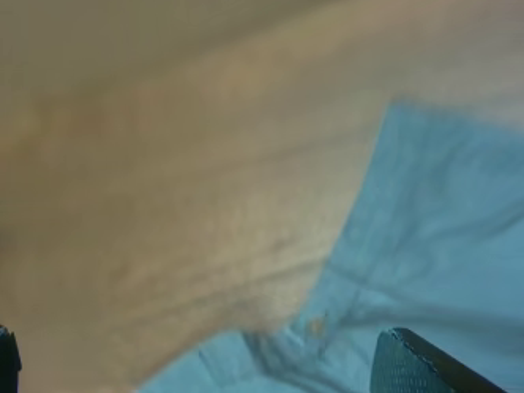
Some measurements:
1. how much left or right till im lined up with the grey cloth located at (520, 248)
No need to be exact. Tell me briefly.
My estimate is 247 millimetres to the right.
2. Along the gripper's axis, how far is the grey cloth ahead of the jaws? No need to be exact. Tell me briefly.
The grey cloth: 257 millimetres.
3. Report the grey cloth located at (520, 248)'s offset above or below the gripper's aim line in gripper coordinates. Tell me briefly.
Shift 147 millimetres down.
